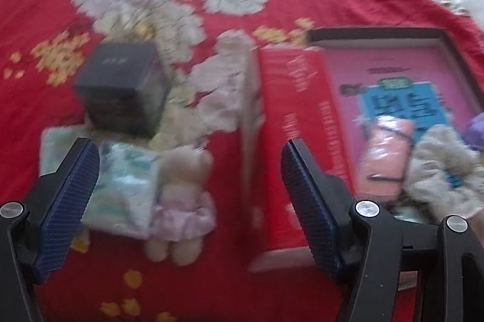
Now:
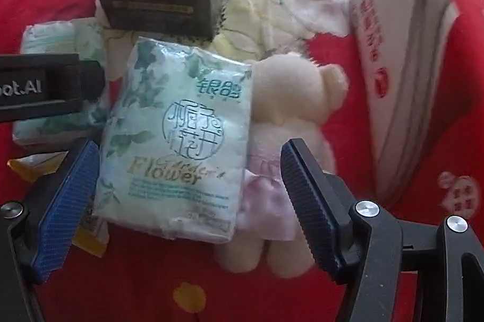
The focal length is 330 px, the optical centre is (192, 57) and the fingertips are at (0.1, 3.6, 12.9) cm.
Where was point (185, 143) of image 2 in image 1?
[121, 189]
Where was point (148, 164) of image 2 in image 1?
[105, 198]
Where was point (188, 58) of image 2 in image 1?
[126, 150]
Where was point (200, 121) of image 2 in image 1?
[129, 180]
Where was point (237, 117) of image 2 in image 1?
[149, 179]
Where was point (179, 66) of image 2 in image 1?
[120, 155]
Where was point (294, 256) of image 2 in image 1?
[185, 251]
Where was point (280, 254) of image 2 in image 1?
[178, 250]
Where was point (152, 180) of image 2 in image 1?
[106, 205]
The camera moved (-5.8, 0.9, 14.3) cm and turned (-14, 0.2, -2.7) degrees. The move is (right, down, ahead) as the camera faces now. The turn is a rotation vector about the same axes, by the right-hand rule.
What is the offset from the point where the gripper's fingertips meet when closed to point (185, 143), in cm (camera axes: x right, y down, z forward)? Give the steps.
In image 1: (121, 189)
Lens distortion: too large to triangulate
Estimated depth ≈ 11.8 cm
Right of the camera = (x - centre x) · depth / focal length = (185 - 192) · 11.8 / 330 = -0.3 cm
Down from the camera = (y - centre y) · depth / focal length = (143 - 57) · 11.8 / 330 = 3.1 cm
Offset = (right, down, depth) - fingertips = (-0.3, 3.1, 11.8) - (0.1, 3.6, 12.9) = (-0.4, -0.5, -1.1) cm
Between the fingers? yes
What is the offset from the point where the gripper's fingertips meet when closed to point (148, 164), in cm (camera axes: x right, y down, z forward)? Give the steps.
In image 1: (105, 198)
Lens distortion: too large to triangulate
Estimated depth ≈ 11.4 cm
Right of the camera ≈ -1.6 cm
Down from the camera ≈ 3.9 cm
Offset = (right, down, depth) - fingertips = (-1.6, 3.9, 11.4) - (0.1, 3.6, 12.9) = (-1.7, 0.3, -1.5) cm
Between the fingers? yes
